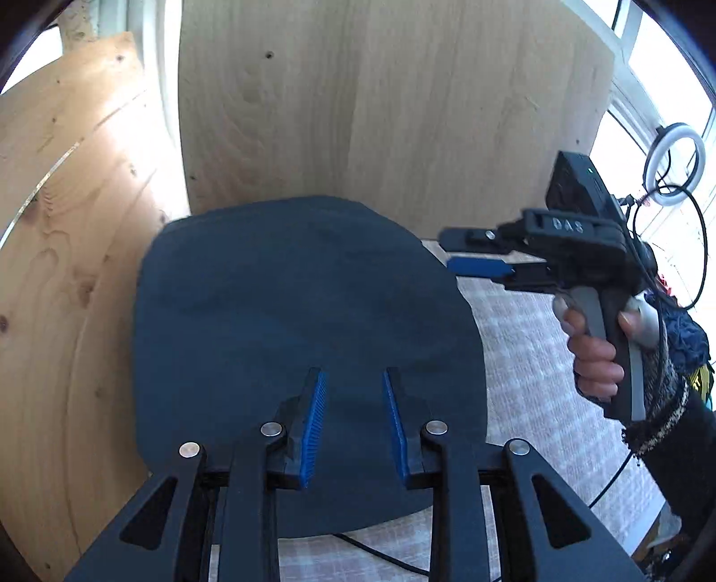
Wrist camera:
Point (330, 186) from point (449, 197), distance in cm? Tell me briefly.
About 14.0 centimetres, straight-line.
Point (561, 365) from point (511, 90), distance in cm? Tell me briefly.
About 33.4 centimetres, straight-line.
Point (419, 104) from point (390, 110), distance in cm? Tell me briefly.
About 3.0 centimetres, straight-line.
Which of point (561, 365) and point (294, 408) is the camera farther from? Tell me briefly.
Point (561, 365) is farther.
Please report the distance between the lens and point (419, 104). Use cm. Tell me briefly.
It's about 21.4 centimetres away.
